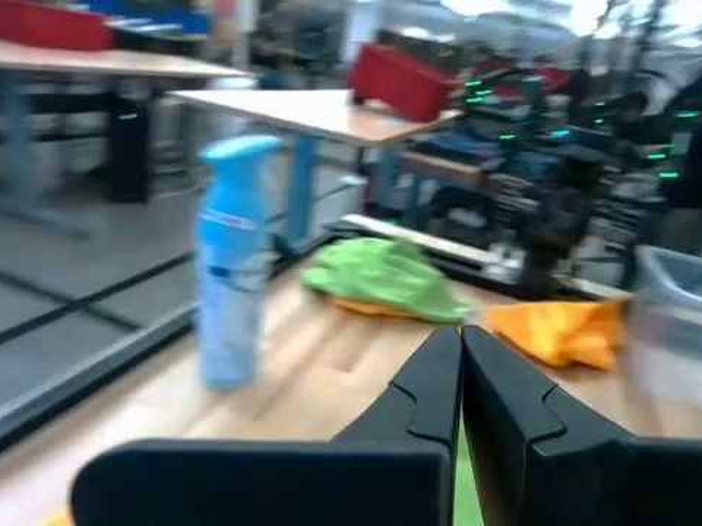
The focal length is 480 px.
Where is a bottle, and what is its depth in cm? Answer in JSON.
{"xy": [230, 225], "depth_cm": 39.7}
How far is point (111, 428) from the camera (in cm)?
39.5
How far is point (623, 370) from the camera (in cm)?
64.4
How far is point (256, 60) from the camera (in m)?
4.86
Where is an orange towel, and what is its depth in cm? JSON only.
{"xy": [568, 333], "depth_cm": 63.9}
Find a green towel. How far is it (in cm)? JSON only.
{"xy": [373, 271], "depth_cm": 66.7}
